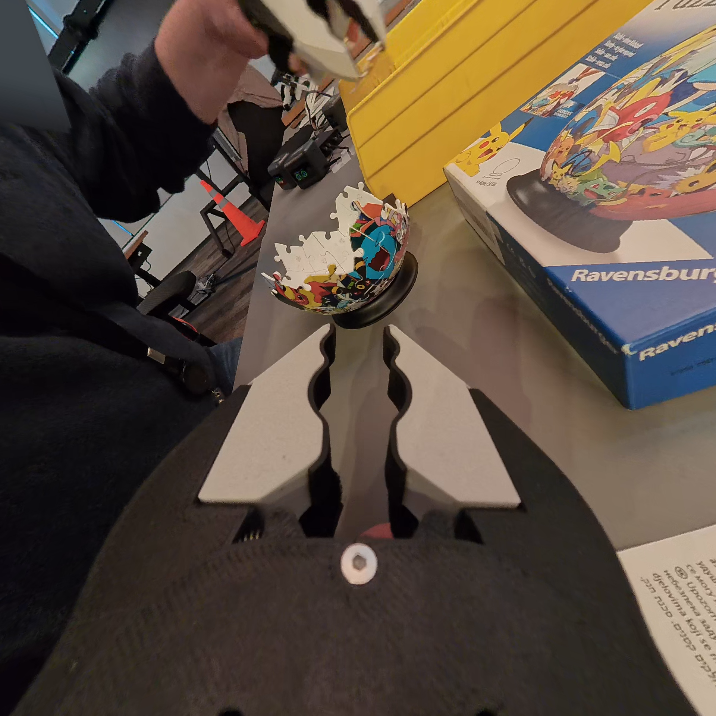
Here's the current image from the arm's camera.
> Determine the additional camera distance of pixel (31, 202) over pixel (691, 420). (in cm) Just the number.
13.3
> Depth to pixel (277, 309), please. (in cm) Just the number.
37.1
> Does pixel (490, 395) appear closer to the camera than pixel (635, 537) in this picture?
no
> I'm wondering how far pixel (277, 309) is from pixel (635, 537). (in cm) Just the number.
35.2
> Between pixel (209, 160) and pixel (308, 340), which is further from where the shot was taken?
pixel (209, 160)
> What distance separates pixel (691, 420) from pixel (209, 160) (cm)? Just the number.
429.6
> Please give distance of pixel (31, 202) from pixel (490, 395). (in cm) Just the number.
37.5
